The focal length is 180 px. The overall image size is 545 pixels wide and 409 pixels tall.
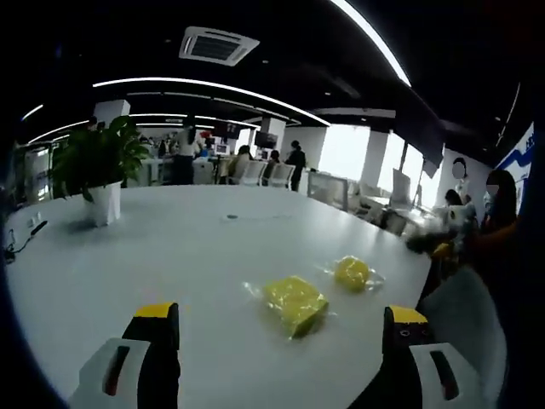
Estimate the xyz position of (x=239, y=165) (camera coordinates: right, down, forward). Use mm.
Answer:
(-620, -801, 2558)

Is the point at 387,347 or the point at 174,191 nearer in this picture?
the point at 387,347

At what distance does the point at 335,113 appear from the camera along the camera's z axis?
362.6 centimetres

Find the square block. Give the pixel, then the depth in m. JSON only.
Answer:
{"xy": [295, 304], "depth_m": 0.234}

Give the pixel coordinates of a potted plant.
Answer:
[98, 167]

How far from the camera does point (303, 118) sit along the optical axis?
4.703 metres

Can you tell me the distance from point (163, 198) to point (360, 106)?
3744mm

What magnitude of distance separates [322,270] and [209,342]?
28.4cm

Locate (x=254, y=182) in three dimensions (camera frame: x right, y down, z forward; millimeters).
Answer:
(-421, -569, 2740)

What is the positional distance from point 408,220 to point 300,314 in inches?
32.64

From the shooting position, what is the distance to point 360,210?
7.649 feet

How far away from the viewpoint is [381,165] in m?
3.465

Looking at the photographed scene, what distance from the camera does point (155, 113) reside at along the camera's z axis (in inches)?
155.29

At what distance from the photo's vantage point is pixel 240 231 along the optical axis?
0.489m

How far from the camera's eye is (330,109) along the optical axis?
349.7cm

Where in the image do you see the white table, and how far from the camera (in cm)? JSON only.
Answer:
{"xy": [170, 256], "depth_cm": 31.1}

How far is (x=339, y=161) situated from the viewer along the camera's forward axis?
14.090ft

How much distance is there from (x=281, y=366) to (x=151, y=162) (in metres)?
3.308

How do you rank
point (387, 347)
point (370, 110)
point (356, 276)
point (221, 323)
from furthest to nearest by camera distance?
point (370, 110) → point (356, 276) → point (221, 323) → point (387, 347)

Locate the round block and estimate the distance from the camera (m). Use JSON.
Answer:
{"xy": [352, 273], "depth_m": 0.346}

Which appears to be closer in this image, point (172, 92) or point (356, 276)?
point (356, 276)
